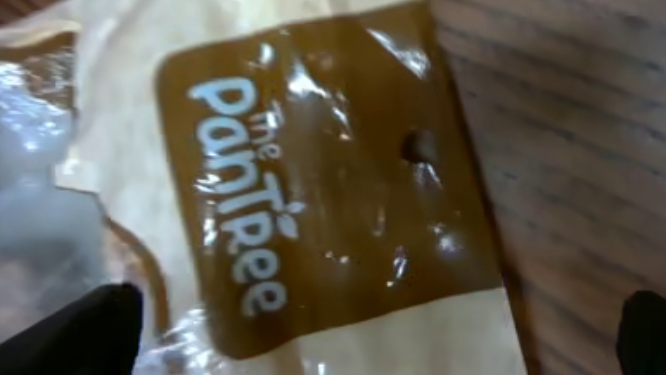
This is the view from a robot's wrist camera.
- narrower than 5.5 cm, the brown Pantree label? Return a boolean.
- false
